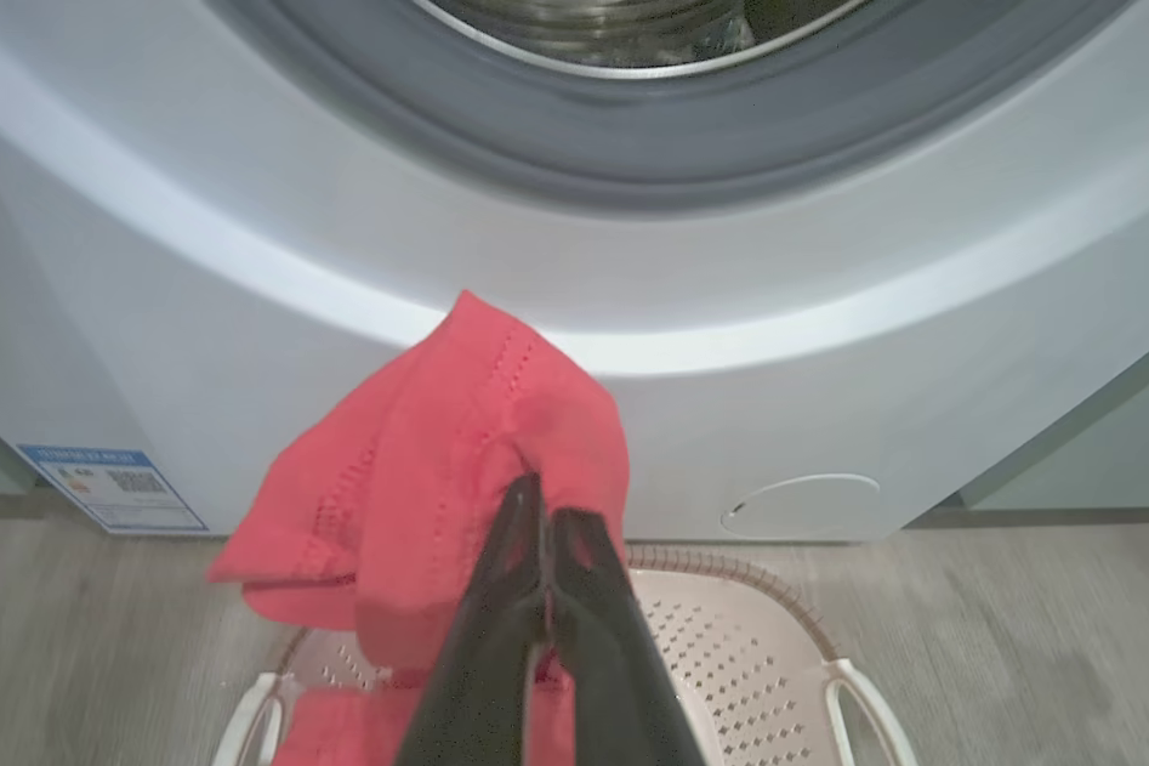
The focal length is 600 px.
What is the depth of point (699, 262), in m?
0.26
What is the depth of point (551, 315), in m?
0.28
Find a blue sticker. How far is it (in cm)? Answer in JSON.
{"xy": [114, 486], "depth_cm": 36.3}
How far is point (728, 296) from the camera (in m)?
0.28
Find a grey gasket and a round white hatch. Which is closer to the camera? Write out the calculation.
Grey gasket: pixel (667, 132), depth ~ 22.4 cm
Round white hatch: pixel (798, 504), depth ~ 43.0 cm
Depths: 22.4 < 43.0
Closer to the camera: grey gasket
